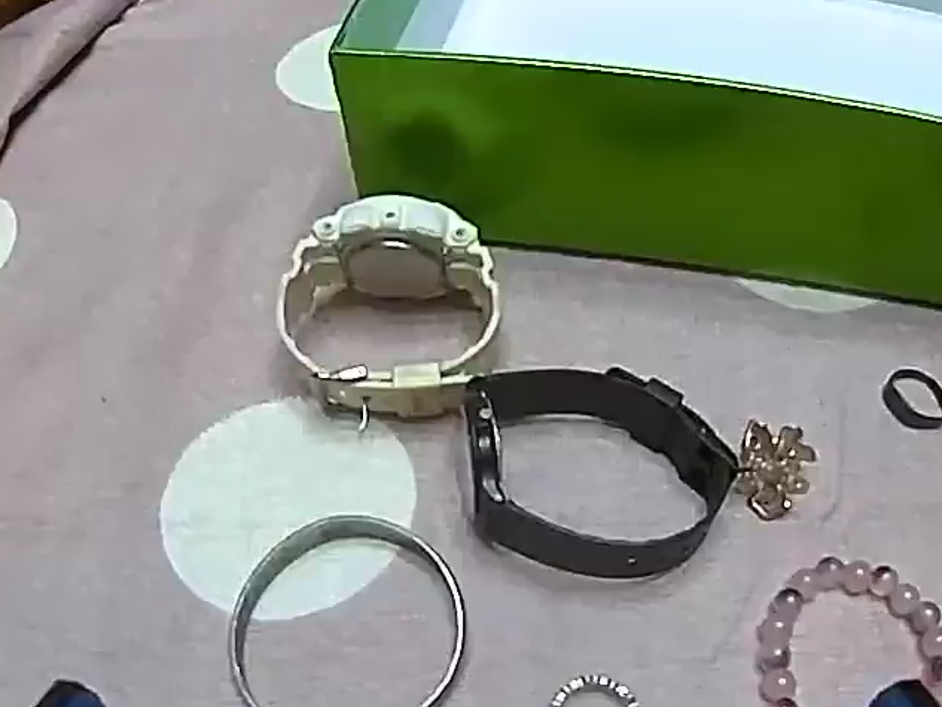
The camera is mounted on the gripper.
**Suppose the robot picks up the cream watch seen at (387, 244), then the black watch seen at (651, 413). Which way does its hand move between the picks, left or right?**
right

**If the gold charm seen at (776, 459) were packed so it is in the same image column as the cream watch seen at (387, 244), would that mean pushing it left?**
yes

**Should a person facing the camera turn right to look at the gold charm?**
no

